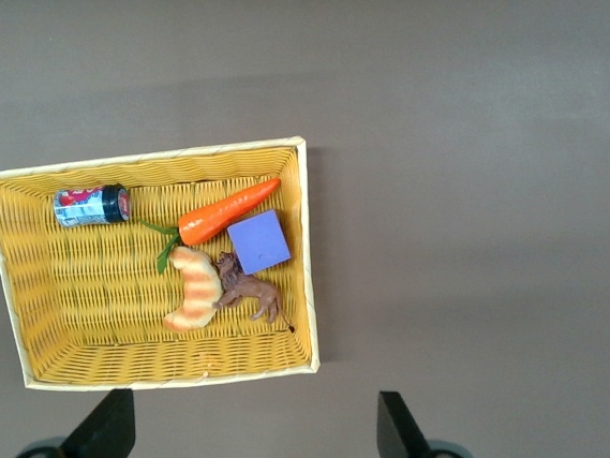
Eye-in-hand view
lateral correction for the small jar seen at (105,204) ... left
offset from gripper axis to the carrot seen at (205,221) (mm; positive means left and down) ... [+89, -53]
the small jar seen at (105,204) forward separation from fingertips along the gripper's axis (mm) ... 350
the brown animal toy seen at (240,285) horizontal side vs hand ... left
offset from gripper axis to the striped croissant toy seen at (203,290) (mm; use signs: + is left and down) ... [+94, +35]
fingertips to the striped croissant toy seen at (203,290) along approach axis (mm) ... 368
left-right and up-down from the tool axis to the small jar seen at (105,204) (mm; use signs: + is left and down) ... [+207, -75]
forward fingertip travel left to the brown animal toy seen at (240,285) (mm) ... 370
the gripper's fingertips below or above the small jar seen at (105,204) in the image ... below
